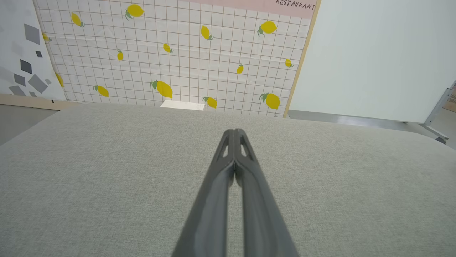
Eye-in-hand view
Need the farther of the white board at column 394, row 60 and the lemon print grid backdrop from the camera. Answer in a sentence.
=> Of the white board at column 394, row 60 and the lemon print grid backdrop, the one farther from the camera is the white board.
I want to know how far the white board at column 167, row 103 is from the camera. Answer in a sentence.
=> Seen from the camera, the white board at column 167, row 103 lies at a depth of 91.1 cm.
